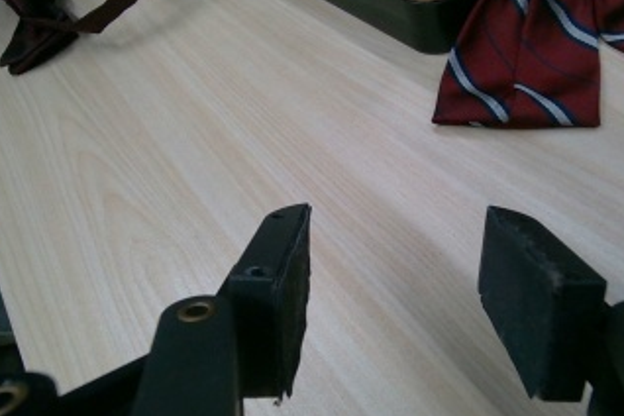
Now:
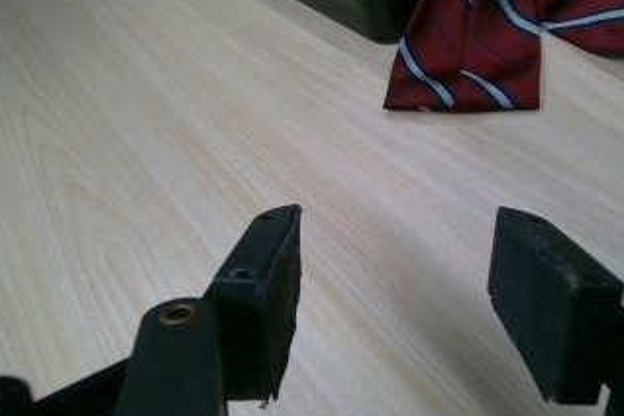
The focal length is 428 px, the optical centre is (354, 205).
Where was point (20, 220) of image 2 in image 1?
[58, 228]
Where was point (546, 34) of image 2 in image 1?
[605, 46]
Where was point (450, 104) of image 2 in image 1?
[504, 120]
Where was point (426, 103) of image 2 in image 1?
[478, 118]
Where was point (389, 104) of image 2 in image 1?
[438, 119]
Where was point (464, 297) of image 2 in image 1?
hidden
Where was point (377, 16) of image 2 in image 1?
[426, 26]
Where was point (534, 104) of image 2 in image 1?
[594, 122]
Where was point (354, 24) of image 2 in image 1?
[399, 33]
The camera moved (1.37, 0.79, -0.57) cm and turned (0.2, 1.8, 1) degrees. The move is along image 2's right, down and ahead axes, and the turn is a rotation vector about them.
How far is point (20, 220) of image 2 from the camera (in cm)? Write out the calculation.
Same point in image 1: (58, 228)
Lens distortion: small
Corrected for the turn = (58, 228) rotated by (-0.2, -1.8, -1) degrees = (38, 235)
Disparity in x = 38 − 20 = 18 px
Pixels from centre = 38 − 354 = -316 px
Depth = (focal length × move right − pixels from centre × move ahead) ÷ disparity = (428 × 1.37 − (-316) × (-0.57)) ÷ 18 = (586.36 − 180.12) ÷ 18 = 406.24 ÷ 18 = 22.6 cm
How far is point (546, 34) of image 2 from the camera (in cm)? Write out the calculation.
Same point in image 1: (605, 46)
Lens distortion: small
Corrected for the turn = (605, 46) rotated by (-0.2, -1.8, -1) degrees = (584, 46)
Disparity in x = 584 − 546 = 38 px
Pixels from centre = 584 − 354 = 230 px
Depth = (focal length × move right − pixels from centre × move ahead) ÷ disparity = (428 × 1.37 − 230 × (-0.57)) ÷ 38 = (586.36 − (-131.1)) ÷ 38 = 717.46 ÷ 38 = 18.9 cm
